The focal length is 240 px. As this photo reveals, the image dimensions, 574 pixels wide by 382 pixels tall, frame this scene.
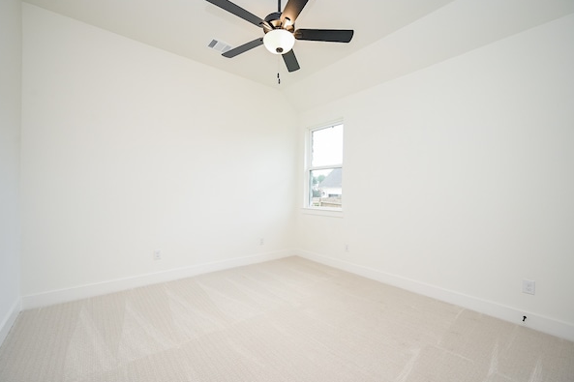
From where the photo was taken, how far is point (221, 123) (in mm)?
3548

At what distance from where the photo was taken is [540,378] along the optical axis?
1.51 meters

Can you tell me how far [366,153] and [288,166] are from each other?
1.47 metres

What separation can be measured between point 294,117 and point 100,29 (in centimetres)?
288

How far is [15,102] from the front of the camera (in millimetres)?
2131

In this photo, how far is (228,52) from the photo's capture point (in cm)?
232

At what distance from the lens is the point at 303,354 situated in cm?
171

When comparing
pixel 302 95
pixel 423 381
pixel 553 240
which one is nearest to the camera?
pixel 423 381

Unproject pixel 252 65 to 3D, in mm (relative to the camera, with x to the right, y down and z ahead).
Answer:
(-478, -1734, 3342)

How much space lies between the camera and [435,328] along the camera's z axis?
2.06 m

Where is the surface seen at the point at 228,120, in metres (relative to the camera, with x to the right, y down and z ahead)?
(-0.87, -1.06, 3.63)

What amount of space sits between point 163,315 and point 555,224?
350cm

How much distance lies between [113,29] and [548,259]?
478cm

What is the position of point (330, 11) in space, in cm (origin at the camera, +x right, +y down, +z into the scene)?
(42, -171, 231)

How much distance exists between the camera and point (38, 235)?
92.2 inches

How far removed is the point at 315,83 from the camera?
372cm

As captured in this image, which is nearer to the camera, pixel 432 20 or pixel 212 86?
pixel 432 20

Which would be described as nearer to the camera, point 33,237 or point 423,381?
point 423,381

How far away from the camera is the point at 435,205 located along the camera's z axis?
2.71 m

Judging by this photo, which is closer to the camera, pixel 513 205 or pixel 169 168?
pixel 513 205

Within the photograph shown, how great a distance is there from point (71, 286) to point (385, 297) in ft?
10.9

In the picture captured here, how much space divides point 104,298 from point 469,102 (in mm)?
4318

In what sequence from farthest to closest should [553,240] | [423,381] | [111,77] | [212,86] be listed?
[212,86], [111,77], [553,240], [423,381]
